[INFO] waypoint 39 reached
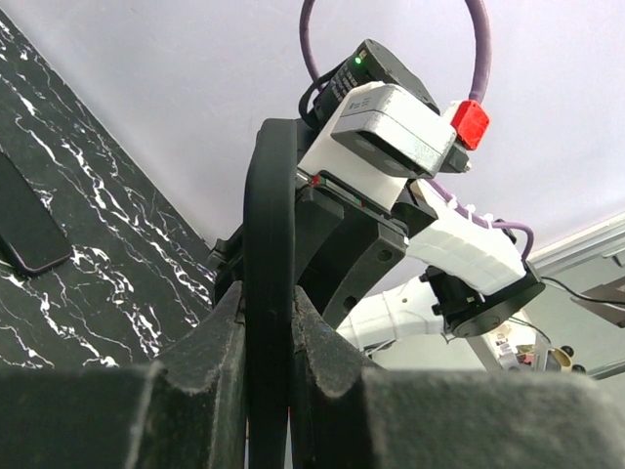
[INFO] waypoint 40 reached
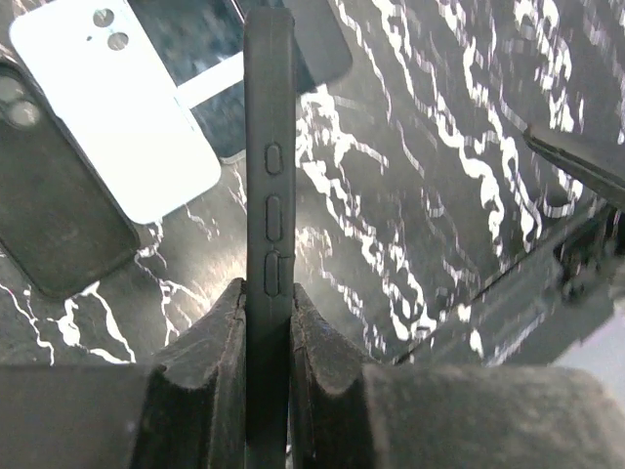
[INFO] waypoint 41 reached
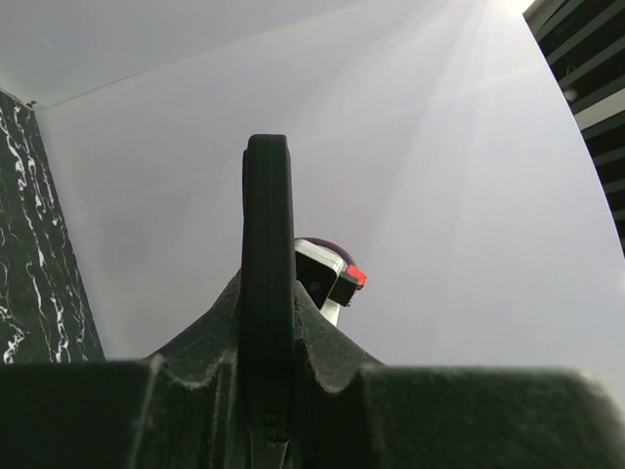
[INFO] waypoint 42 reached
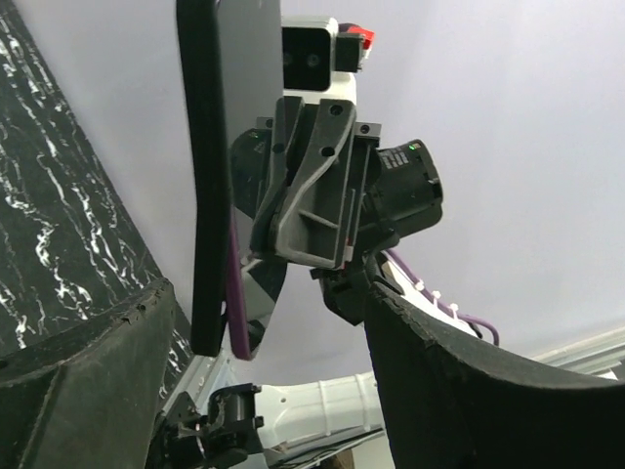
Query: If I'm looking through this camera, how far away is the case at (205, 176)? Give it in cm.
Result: Looks like 12.6 cm.
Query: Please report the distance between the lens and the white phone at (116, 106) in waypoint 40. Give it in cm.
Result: About 27.9 cm from the camera.
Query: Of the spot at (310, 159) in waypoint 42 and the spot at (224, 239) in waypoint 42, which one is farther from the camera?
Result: The spot at (310, 159) in waypoint 42 is farther.
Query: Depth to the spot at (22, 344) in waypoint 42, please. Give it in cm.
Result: Its depth is about 41.3 cm.
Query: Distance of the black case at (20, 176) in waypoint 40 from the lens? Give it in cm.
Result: It's 25.8 cm away.
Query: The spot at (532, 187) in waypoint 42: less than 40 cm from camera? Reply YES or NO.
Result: NO.
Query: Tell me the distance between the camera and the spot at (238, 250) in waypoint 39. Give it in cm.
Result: Approximately 24.6 cm.
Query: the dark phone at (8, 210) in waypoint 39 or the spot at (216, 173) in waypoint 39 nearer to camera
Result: The dark phone at (8, 210) in waypoint 39, by the look of it.
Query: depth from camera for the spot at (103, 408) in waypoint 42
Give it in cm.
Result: Maybe 8.4 cm.
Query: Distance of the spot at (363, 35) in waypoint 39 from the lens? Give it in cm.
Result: Its depth is about 64.2 cm.
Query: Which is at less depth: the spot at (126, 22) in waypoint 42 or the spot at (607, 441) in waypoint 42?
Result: The closer one is the spot at (607, 441) in waypoint 42.
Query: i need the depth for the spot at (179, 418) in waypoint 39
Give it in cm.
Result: 3.9 cm or so.
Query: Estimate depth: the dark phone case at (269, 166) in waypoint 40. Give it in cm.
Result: Maybe 10.0 cm.
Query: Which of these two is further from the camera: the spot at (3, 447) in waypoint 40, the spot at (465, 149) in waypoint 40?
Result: The spot at (465, 149) in waypoint 40, by depth.
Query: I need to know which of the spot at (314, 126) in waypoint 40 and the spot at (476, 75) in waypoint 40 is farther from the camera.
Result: The spot at (476, 75) in waypoint 40, I'd say.
